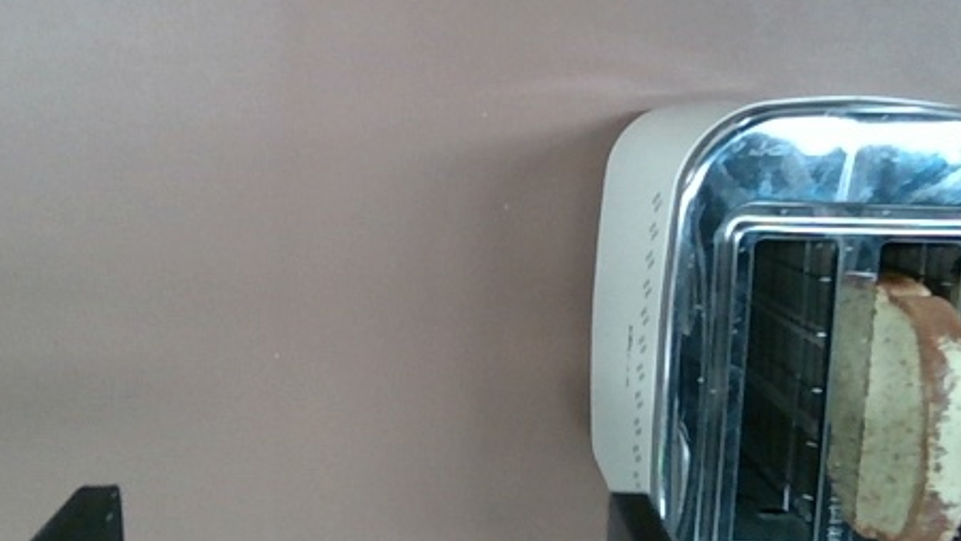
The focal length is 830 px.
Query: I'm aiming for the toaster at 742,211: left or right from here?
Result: The answer is right.
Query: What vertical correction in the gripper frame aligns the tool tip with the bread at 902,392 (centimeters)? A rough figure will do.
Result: The gripper should go 3 cm down.
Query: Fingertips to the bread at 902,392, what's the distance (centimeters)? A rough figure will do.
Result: roughly 25 cm
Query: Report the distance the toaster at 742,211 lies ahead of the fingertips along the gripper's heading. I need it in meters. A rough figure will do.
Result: Approximately 0.18 m.
